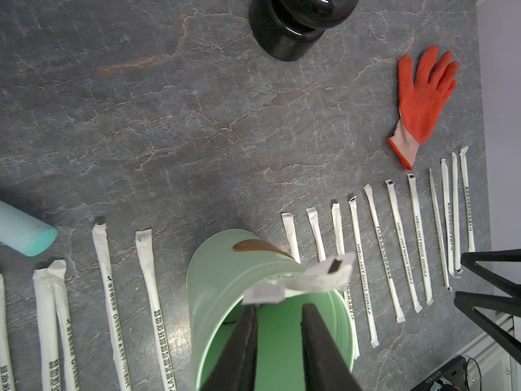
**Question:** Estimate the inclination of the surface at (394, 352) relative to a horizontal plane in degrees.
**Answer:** ~0 degrees.

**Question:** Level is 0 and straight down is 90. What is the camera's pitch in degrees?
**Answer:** ~71 degrees.

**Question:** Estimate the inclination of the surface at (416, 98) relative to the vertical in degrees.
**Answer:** ~89 degrees.

